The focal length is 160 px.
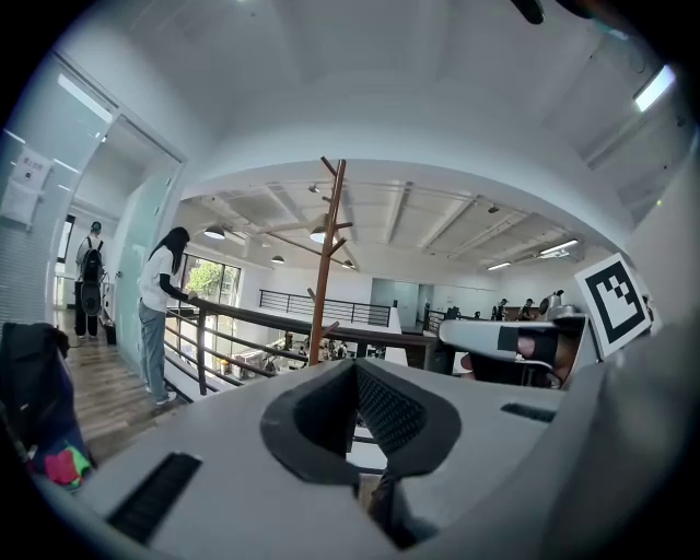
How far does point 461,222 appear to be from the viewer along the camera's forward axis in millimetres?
4036

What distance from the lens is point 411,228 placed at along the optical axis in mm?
5031

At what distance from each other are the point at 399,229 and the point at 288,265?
4471 millimetres

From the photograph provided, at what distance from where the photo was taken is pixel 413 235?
545.5 cm

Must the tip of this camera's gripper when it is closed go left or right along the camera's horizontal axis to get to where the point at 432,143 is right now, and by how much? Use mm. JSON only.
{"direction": "right", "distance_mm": 651}

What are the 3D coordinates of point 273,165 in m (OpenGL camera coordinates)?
(-0.661, 0.977, -1.178)

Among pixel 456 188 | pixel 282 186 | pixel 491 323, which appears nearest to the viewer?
pixel 491 323

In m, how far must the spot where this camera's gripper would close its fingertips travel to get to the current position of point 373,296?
6.541

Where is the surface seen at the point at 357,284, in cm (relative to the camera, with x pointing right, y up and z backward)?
(24.2, -23.1, -645.4)

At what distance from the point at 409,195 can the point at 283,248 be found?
4916mm

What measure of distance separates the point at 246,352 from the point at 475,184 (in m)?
8.152

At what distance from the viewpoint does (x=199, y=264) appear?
449.0 centimetres

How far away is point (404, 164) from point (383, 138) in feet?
1.013

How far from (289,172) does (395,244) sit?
218.00 inches

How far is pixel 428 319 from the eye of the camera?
6326mm

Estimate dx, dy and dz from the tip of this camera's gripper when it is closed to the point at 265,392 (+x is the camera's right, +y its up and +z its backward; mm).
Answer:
(-48, 0, 46)

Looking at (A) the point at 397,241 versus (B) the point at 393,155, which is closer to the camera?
(B) the point at 393,155

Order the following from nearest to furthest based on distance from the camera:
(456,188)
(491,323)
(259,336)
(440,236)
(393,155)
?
(491,323) → (393,155) → (456,188) → (440,236) → (259,336)

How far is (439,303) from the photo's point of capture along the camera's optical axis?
6.427m

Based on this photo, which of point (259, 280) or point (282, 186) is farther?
point (259, 280)

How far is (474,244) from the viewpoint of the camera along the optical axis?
4788mm

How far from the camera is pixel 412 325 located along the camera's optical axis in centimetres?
649.3

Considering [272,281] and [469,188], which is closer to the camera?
[469,188]

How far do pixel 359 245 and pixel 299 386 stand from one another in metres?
6.553

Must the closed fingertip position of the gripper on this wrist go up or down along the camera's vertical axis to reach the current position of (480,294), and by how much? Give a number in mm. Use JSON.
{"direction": "down", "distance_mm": 614}

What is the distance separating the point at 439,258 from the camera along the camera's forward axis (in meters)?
6.305

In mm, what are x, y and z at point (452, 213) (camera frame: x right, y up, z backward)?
(2607, 1684, -3698)
